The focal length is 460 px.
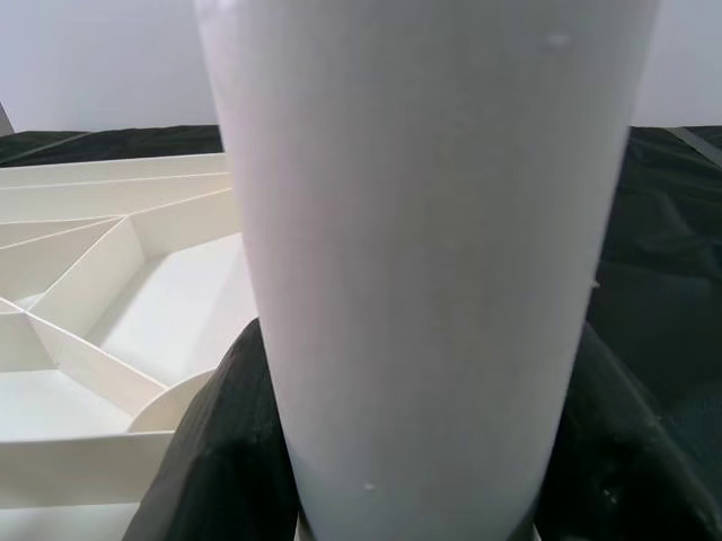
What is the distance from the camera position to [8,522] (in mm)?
137

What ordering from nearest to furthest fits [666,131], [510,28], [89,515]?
[510,28] < [89,515] < [666,131]

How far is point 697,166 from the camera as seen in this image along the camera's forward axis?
43.4 centimetres

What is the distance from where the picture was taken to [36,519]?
138 mm

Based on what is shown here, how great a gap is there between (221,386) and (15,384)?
0.671ft

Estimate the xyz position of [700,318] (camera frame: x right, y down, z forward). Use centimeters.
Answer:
(19.0, 3.0, 25.2)

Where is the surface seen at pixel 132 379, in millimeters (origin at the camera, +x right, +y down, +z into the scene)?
(-90, 45, 177)

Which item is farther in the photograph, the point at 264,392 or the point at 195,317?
the point at 195,317

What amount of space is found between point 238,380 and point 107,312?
242 mm

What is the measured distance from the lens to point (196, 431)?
0.059m

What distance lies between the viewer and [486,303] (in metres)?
0.053

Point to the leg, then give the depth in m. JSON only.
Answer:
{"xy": [428, 249], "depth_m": 0.050}

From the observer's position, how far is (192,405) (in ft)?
0.215

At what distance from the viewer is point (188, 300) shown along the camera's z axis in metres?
0.276

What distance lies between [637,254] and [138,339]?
0.323 metres

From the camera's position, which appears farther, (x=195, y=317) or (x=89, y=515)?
(x=195, y=317)

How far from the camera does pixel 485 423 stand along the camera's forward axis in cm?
5.3
